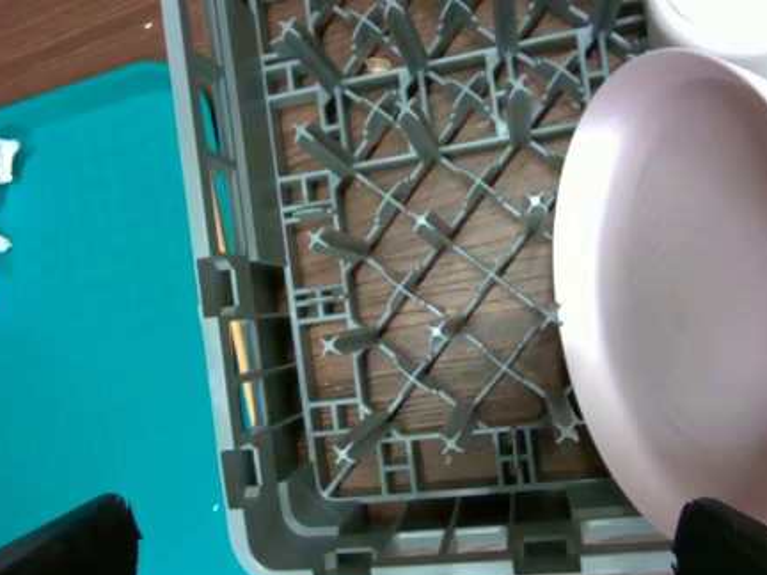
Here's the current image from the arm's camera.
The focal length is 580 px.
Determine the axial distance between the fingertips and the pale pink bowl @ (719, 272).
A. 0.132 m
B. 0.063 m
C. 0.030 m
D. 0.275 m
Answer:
A. 0.132 m
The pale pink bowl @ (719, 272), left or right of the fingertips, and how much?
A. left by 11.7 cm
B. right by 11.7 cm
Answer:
B. right by 11.7 cm
